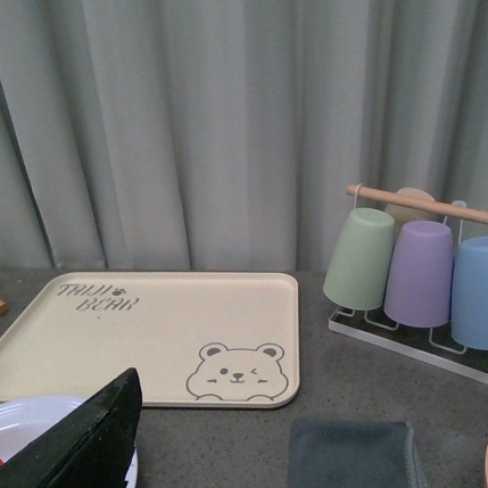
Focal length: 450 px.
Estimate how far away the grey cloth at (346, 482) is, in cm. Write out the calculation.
True size ≈ 12.1 cm
Edge pixels: (289, 482), (426, 482)
Size in pixels = 426 − 289 = 137 px
Distance = focal length × true size / size in pixels = 450 × 12.1 / 137 = 39.7 cm
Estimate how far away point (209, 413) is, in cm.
48.4
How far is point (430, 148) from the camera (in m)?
0.654
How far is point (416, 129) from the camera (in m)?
0.647
